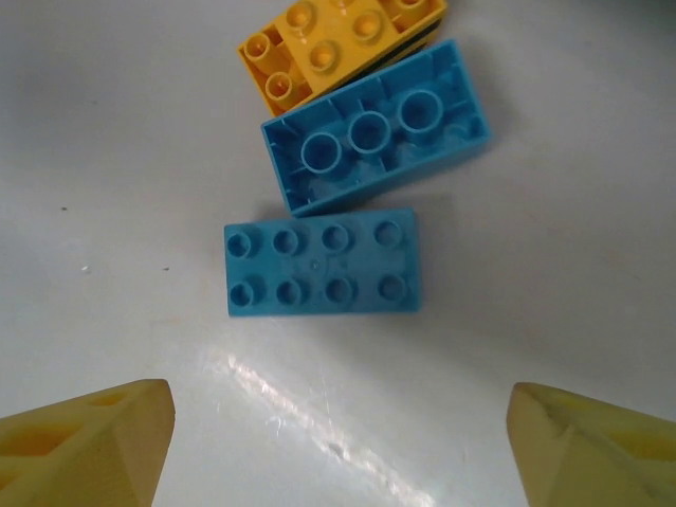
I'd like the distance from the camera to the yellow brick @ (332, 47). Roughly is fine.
I'd say 13 cm.
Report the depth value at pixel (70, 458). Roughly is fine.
6 cm from the camera.
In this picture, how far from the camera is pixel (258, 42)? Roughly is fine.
It's about 14 cm away.
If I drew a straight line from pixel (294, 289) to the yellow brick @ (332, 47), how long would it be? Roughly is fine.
About 8 cm apart.
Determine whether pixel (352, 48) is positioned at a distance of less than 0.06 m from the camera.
No
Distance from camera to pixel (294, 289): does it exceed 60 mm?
Yes
